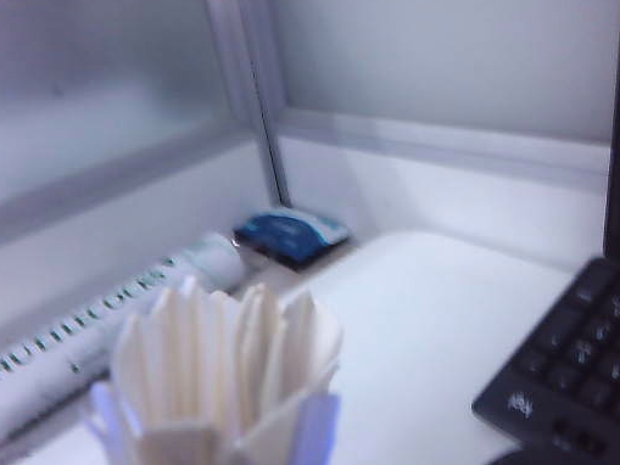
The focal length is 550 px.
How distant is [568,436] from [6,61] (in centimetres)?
56.5

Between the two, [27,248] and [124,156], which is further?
[124,156]

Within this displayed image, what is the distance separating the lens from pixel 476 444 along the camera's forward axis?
1.064 feet

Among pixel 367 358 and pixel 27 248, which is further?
pixel 27 248

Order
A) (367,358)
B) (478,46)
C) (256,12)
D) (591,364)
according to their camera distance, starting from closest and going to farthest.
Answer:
(591,364) → (367,358) → (478,46) → (256,12)

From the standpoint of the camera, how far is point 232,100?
0.71m

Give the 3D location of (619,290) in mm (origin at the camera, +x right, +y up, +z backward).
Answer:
(189, -36, -348)

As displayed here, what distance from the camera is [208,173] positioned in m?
0.66

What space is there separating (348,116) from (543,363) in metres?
0.37

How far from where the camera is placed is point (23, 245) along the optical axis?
0.54 m

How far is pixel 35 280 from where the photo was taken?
21.85 inches

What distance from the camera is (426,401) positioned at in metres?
0.36

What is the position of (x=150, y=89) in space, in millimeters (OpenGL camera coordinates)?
(-184, 165, -640)

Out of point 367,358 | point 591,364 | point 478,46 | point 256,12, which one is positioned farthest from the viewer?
point 256,12

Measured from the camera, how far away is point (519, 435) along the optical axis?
0.31 meters

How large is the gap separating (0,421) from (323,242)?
1.197 ft

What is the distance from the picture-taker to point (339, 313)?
0.46 meters

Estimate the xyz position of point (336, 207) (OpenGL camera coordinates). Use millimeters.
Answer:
(32, 30, -659)

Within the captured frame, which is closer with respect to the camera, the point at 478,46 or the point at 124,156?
the point at 478,46

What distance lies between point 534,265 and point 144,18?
47.6 cm

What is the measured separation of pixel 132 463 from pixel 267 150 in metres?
0.65

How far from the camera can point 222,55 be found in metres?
0.68

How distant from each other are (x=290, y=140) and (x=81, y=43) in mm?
251
